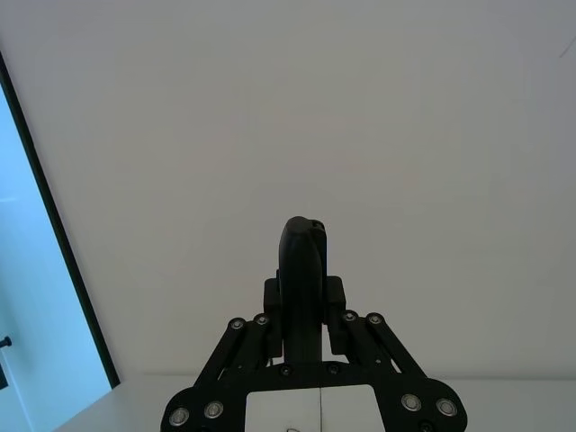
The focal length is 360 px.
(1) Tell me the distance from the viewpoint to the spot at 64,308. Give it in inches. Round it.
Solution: About 39 in
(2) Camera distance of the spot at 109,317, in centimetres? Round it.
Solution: About 82 cm
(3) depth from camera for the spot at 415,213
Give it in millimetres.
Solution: About 507 mm
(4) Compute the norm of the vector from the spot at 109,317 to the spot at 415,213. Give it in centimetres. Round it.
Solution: About 72 cm
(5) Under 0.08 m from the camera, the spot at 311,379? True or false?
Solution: False
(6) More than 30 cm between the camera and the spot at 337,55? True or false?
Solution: True
